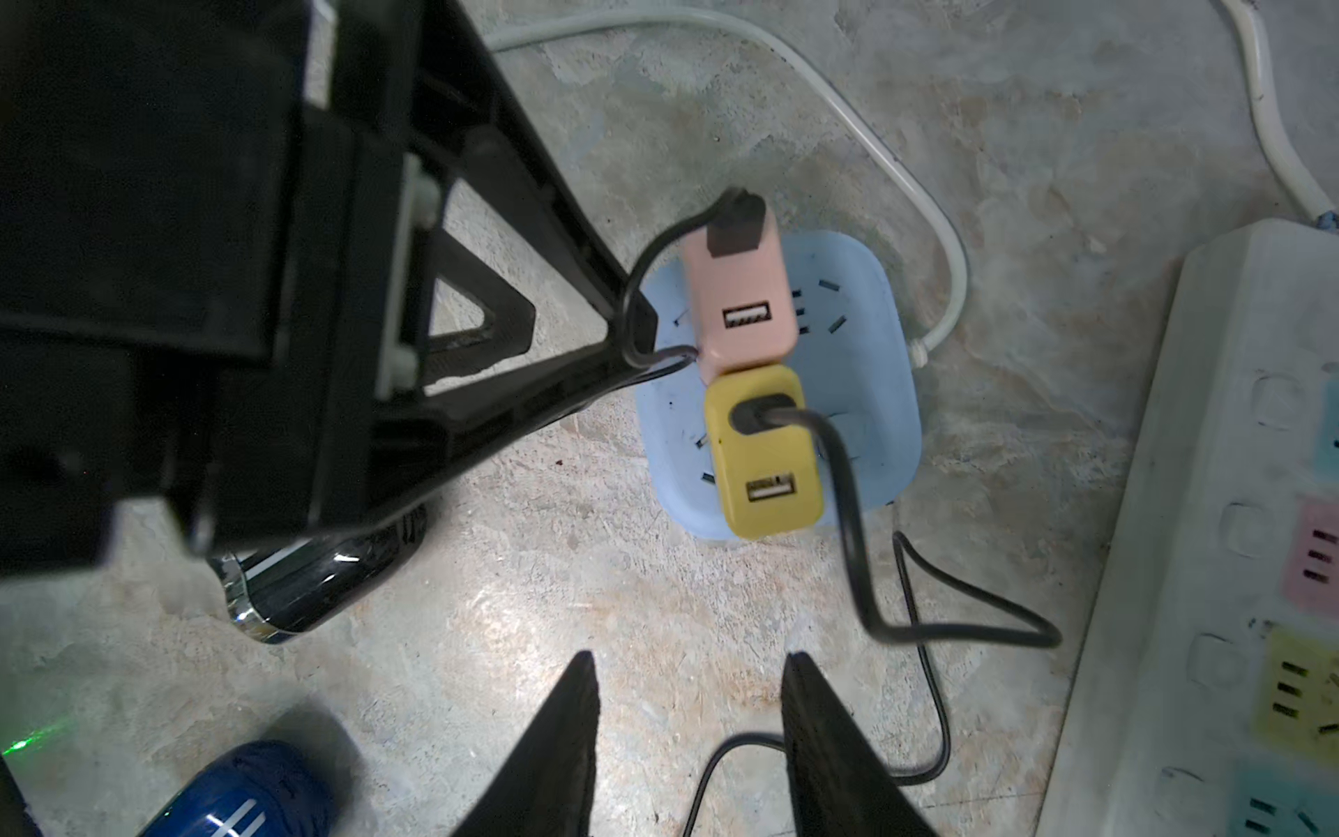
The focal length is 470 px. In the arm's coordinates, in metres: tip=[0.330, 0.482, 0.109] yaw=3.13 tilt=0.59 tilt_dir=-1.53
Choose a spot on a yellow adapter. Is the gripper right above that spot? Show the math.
Yellow adapter: pixel (769, 486)
Spot straight below the gripper: (691, 581)
Error right in the image ~ 0.022 m
Error up in the image ~ 0.037 m
Image right, in the arm's axes = (cos(yaw), sin(yaw)) = (cos(3.13), sin(3.13)) = (-1.000, 0.012)
Image up, in the arm's axes = (-sin(yaw), cos(yaw)) = (-0.012, -1.000)
Move = error right * image right + error up * image up = 0.022 * (-1.000, 0.012) + 0.037 * (-0.012, -1.000) = (-0.022, -0.037) m
Target = tip + move = (0.330, 0.482) + (-0.022, -0.037) = (0.308, 0.445) m
Length of the move = sqrt((-0.022)**2 + (-0.037)**2) = 0.043 m
Lined up (within 0.02 m)? 0.043 >= 0.02, so no
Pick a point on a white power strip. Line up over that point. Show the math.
White power strip: pixel (1201, 725)
Spot straight below the gripper: (691, 581)
Error right in the image ~ 0.166 m
Error up in the image ~ -0.035 m
Image right, in the arm's axes = (cos(yaw), sin(yaw)) = (cos(3.13), sin(3.13)) = (-1.000, 0.012)
Image up, in the arm's axes = (-sin(yaw), cos(yaw)) = (-0.012, -1.000)
Move = error right * image right + error up * image up = 0.166 * (-1.000, 0.012) + (-0.035) * (-0.012, -1.000) = (-0.166, 0.037) m
Target = tip + move = (0.330, 0.482) + (-0.166, 0.037) = (0.164, 0.519) m
Length of the move = sqrt((-0.166)**2 + 0.037**2) = 0.170 m
Already lined up (within 0.02 m)? 0.170 >= 0.02, so no
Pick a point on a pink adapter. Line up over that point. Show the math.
Pink adapter: pixel (746, 326)
Spot straight below the gripper: (691, 581)
Error right in the image ~ 0.015 m
Error up in the image ~ 0.074 m
Image right, in the arm's axes = (cos(yaw), sin(yaw)) = (cos(3.13), sin(3.13)) = (-1.000, 0.012)
Image up, in the arm's axes = (-sin(yaw), cos(yaw)) = (-0.012, -1.000)
Move = error right * image right + error up * image up = 0.015 * (-1.000, 0.012) + 0.074 * (-0.012, -1.000) = (-0.016, -0.074) m
Target = tip + move = (0.330, 0.482) + (-0.016, -0.074) = (0.314, 0.408) m
Length of the move = sqrt((-0.016)**2 + (-0.074)**2) = 0.076 m
Already lined up (within 0.02 m)? 0.076 >= 0.02, so no
